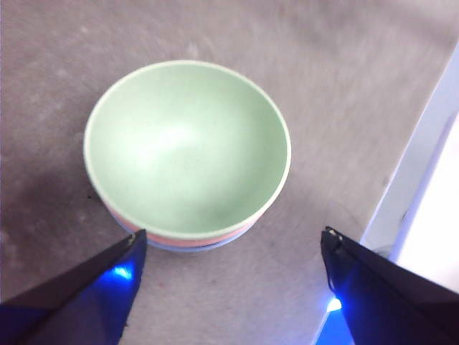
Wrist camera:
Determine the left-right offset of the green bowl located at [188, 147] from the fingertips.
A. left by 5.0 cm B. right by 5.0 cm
A.

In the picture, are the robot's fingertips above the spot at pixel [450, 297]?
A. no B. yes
B.

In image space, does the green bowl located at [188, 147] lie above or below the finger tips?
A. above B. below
A.

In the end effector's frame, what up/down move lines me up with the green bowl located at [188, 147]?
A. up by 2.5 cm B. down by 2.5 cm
B.

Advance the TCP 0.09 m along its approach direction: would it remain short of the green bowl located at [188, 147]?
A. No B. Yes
B.

